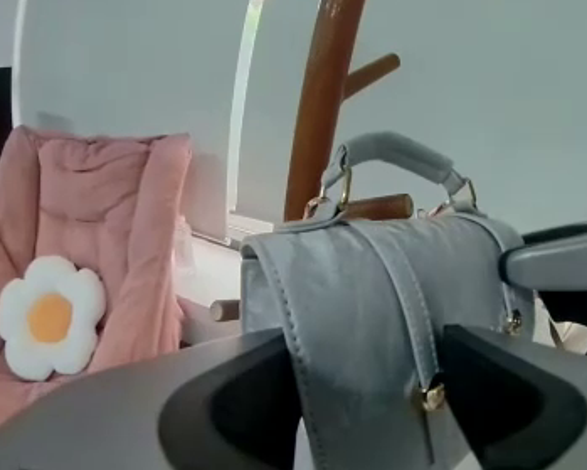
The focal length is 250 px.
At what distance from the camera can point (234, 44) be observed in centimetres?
60.3

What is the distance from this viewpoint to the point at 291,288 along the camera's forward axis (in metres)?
0.09

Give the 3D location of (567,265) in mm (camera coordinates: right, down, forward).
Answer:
(140, 22, 84)

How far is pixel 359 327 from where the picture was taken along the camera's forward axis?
0.08 m

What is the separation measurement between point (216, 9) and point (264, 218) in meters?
0.63

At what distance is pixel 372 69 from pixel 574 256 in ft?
0.70

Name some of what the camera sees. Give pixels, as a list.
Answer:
- handle [396,152]

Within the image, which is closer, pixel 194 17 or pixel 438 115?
pixel 438 115

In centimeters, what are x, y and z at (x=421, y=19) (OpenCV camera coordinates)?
(26.4, -50.6, 41.3)

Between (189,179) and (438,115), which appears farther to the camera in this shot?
(189,179)

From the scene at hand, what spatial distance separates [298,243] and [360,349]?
0.04 m

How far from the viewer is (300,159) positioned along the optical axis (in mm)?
196

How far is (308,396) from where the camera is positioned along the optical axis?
3.04 inches

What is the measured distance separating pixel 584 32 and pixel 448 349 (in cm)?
86.0

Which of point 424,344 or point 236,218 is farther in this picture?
point 236,218

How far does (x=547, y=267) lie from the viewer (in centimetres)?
9.2

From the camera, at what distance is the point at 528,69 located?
35.7 cm

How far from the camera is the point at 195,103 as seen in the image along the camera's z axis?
720 millimetres
